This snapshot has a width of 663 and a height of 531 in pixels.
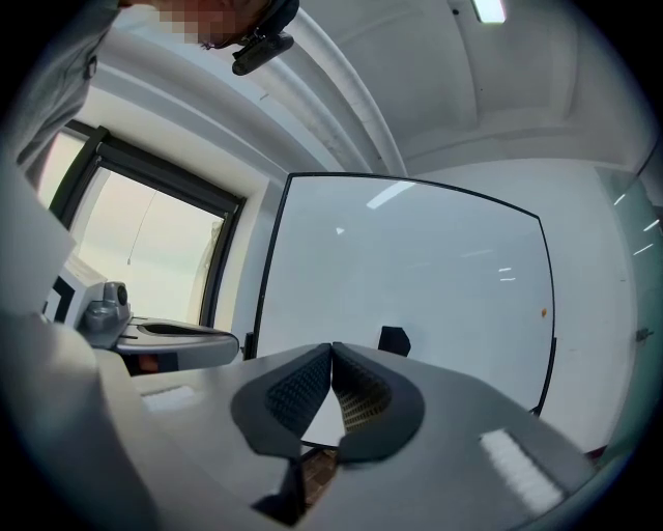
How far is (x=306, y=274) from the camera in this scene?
43.9cm

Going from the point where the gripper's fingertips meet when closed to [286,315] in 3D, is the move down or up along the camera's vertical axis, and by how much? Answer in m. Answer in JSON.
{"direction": "down", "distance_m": 0.090}

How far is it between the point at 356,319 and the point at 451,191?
565 millimetres

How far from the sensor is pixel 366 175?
20.05 inches

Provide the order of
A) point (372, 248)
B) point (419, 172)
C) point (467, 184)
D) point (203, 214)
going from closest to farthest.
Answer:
point (372, 248) < point (203, 214) < point (467, 184) < point (419, 172)

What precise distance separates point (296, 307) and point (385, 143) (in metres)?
0.822

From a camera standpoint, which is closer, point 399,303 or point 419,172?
point 399,303

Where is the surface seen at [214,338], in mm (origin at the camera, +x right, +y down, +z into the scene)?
(-100, 63, 109)

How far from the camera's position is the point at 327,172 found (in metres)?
0.525

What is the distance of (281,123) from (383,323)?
92.3cm

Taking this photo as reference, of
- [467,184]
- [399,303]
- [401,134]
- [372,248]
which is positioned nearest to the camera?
[399,303]

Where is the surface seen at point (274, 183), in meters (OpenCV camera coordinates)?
(-0.278, -0.390, 0.675)

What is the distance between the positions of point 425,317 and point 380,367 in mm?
395

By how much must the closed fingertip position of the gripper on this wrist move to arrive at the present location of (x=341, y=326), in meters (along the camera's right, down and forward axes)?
(0.031, 0.108, 0.287)

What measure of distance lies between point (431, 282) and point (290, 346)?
1.412 feet

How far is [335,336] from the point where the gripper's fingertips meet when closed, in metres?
0.313

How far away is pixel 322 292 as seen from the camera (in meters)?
0.421

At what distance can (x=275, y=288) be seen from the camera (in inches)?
17.22

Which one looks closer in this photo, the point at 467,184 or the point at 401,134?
the point at 467,184

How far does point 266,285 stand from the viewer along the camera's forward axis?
0.442 metres

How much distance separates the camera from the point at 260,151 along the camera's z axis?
0.644 m

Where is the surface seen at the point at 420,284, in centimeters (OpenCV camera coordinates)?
(24.4, 5.6, 40.1)

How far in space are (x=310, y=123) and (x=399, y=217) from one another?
0.586 meters

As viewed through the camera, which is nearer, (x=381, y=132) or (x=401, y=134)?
(x=381, y=132)

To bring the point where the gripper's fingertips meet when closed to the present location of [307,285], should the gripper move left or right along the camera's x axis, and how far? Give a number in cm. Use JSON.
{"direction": "left", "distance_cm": 6.3}

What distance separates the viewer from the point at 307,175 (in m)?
0.532

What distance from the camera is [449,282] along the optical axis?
0.393m
